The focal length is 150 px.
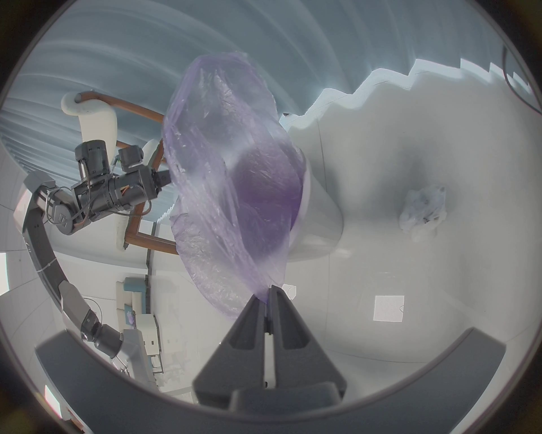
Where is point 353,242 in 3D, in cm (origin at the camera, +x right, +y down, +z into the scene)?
(20.2, 6.2, 32.8)

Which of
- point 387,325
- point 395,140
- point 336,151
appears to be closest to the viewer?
point 387,325

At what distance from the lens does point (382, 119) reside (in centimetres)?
31.1

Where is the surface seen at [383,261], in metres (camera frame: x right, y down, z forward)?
(0.247, 0.096, 0.265)

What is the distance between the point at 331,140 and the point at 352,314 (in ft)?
1.592

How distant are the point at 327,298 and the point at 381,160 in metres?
0.378

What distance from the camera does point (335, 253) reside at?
1.160 feet

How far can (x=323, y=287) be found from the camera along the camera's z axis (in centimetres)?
34.6

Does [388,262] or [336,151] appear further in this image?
[336,151]

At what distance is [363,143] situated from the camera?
1.141 ft

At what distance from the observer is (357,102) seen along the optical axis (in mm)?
365

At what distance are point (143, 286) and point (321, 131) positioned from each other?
415.2 cm

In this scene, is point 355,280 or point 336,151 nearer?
point 355,280

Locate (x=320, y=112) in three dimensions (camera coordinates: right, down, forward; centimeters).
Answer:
(18.7, -38.8, 45.8)

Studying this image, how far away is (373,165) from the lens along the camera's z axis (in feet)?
1.064

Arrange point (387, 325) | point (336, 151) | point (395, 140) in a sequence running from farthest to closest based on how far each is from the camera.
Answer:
point (336, 151)
point (395, 140)
point (387, 325)

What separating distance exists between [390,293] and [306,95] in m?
0.660

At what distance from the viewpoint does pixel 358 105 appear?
0.363 m

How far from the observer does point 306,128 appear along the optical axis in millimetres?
490

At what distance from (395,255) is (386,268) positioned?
0.033m

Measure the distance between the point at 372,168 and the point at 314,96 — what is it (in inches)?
14.71

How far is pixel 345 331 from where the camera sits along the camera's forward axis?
0.259 meters
